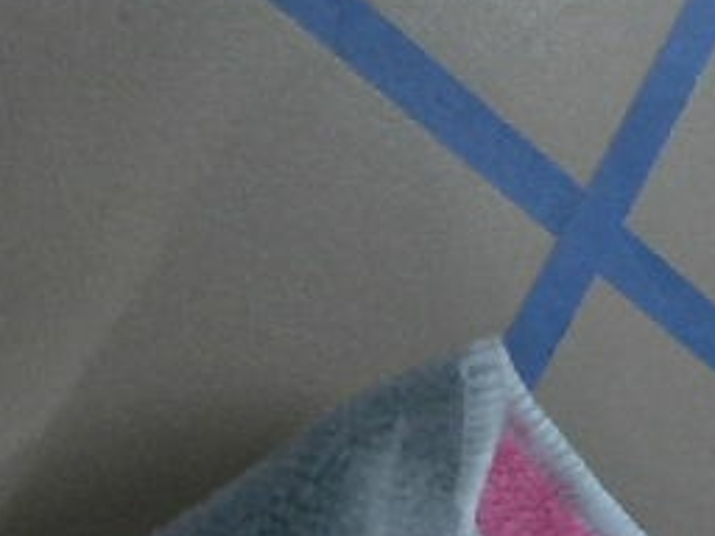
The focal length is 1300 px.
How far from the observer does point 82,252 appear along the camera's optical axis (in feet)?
0.592

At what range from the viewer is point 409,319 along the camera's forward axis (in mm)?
204

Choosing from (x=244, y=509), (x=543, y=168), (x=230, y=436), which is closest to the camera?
(x=244, y=509)

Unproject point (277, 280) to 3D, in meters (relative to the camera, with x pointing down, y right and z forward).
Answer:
(0.002, -0.012, 0.194)

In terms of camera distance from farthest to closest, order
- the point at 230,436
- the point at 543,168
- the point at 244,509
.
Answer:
1. the point at 543,168
2. the point at 230,436
3. the point at 244,509

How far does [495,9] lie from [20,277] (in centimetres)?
8.7

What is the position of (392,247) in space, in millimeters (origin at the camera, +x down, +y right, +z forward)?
(-3, 5, 202)

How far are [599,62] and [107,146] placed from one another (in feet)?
0.284

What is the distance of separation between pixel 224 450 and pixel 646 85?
0.097 meters

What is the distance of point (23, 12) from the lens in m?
0.175

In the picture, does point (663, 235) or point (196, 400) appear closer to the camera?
point (196, 400)

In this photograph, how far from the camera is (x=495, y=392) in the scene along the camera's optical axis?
0.627ft

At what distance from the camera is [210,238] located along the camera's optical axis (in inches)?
7.43

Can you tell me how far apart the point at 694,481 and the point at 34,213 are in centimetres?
12.6

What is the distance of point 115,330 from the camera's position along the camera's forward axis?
0.600 ft

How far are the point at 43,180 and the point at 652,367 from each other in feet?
0.361

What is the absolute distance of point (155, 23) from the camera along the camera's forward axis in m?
0.183

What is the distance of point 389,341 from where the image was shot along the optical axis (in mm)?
203

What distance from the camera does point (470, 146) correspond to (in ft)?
0.682

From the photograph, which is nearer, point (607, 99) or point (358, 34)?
point (358, 34)

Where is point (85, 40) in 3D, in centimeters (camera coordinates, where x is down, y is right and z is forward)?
(-3.1, -3.7, 17.9)

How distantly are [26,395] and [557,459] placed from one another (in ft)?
0.263

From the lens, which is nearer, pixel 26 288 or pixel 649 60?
pixel 26 288
